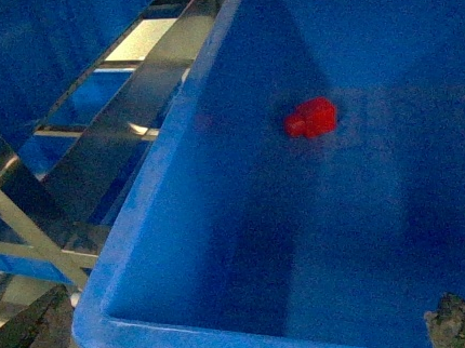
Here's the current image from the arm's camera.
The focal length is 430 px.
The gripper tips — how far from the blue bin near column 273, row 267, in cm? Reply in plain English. That's about 31.0 centimeters.
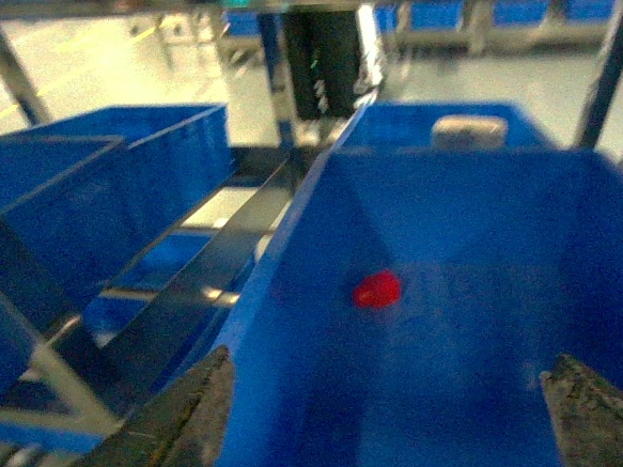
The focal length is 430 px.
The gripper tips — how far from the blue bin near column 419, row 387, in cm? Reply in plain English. That's about 36.3 centimeters.
